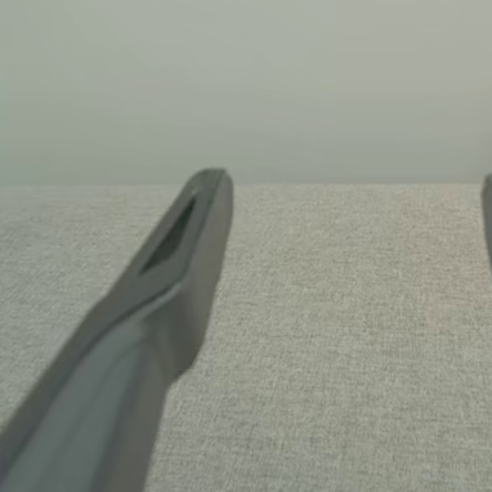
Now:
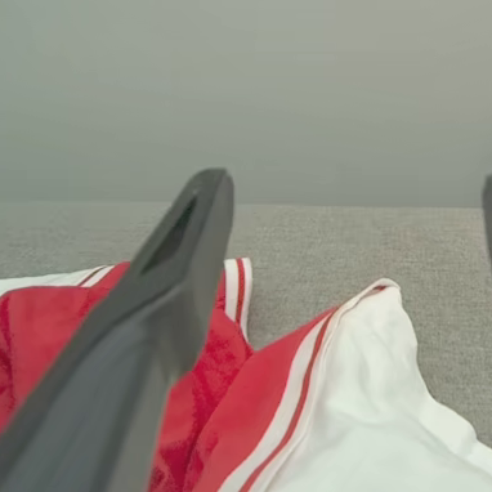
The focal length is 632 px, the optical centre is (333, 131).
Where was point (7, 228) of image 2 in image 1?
[59, 208]
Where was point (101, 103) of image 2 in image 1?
[133, 97]
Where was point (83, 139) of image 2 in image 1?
[116, 131]
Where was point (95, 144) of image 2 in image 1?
[129, 136]
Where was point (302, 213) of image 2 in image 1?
[327, 189]
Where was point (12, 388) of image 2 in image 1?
hidden
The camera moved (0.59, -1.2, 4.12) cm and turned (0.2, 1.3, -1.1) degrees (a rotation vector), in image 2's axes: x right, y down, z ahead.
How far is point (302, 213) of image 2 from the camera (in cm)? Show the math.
Match in image 1: (327, 189)
Lens distortion: small
With the camera's turn undone = (327, 189) rotated by (-0.2, -1.3, 1.1) degrees = (312, 191)
Parallax in y = 191 - 213 = -22 px
Pixels from centre = 191 - 131 = 60 px
Depth = (focal length · move down - pixels from centre · move ahead) / parallax = (632 · (-1.2) - 60 · 4.12) / (-22) = (-758.4 - 247.2) / (-22) = -1005.6 / (-22) = 45.7 cm
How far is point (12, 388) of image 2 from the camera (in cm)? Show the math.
Match in image 1: hidden, so can't triangulate
Estimated depth ≈ 25.5 cm
